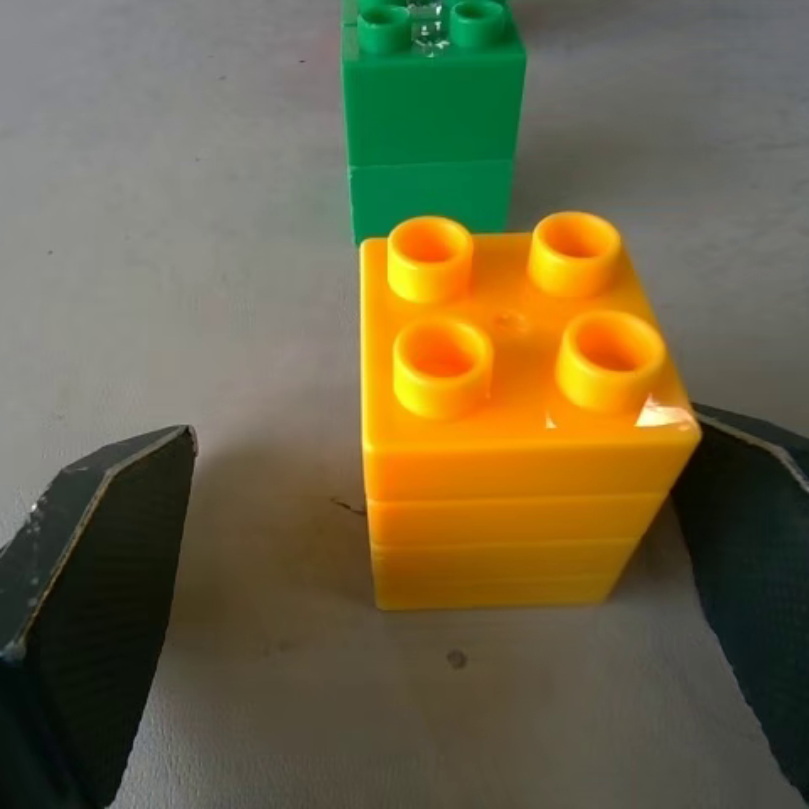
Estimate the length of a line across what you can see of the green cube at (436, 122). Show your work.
True span: about 2.9 cm
Edges: (344, 122), (519, 122)
Span in the image = 519 - 344 = 175 px
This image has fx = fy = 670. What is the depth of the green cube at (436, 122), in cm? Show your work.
Distance = focal length * true span / span in the image = 670 * 2.9 / 175 = 11.1 cm
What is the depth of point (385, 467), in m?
0.066
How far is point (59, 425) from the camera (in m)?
0.108
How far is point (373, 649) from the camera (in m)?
0.086
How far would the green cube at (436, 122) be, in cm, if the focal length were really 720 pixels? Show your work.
Distance = focal length * true span / span in the image = 720 * 2.9 / 175 = 11.9 cm
